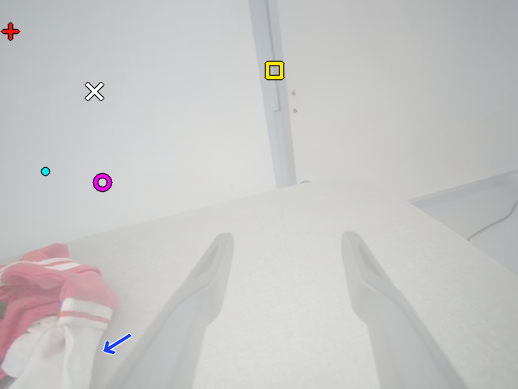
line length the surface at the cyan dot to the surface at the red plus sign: 216 millimeters.
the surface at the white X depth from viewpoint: 446 millimeters.
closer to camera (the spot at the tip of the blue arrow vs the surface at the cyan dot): The spot at the tip of the blue arrow.
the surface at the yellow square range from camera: 516 millimeters.
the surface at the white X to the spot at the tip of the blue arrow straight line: 394 millimeters.
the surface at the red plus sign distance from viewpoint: 390 millimeters.
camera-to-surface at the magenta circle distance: 502 millimeters.
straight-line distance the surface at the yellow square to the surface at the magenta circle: 384 millimeters.
